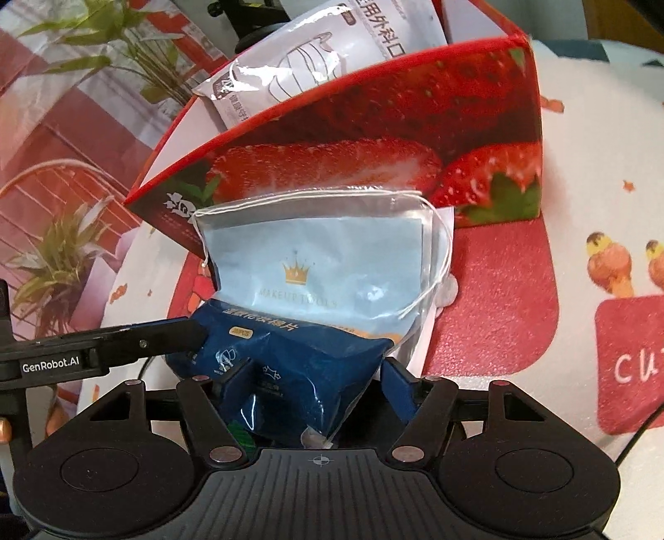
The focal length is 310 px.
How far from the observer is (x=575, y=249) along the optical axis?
0.145m

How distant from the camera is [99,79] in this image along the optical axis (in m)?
0.410

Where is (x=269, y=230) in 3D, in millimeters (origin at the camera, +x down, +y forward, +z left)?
(-41, 203, 32)

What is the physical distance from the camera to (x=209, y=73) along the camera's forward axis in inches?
25.10

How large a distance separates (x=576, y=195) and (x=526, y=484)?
21.1 cm

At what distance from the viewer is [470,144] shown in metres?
0.131

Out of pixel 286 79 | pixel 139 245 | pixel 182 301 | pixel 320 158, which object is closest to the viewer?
pixel 320 158

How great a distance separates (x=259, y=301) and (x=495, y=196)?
0.531 ft

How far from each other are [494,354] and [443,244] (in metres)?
0.072

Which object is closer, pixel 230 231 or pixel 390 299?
pixel 390 299

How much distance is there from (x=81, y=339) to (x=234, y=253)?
0.127m

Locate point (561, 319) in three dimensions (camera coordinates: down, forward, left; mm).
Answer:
(16, 138, -141)

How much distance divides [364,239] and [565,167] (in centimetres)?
17.8

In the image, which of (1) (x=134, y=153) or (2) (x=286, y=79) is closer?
(2) (x=286, y=79)

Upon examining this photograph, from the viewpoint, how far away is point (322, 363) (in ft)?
0.410

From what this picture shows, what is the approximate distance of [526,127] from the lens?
0.361ft

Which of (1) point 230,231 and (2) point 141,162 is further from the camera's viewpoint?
(2) point 141,162

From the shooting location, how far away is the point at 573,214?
0.501ft

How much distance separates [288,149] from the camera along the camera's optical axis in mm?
158

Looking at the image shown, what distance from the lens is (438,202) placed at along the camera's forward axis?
178 mm

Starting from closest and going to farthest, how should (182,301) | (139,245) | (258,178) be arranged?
(258,178), (182,301), (139,245)

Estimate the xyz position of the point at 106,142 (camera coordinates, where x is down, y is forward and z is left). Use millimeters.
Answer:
(-299, 462, 424)

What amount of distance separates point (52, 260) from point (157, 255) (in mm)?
222
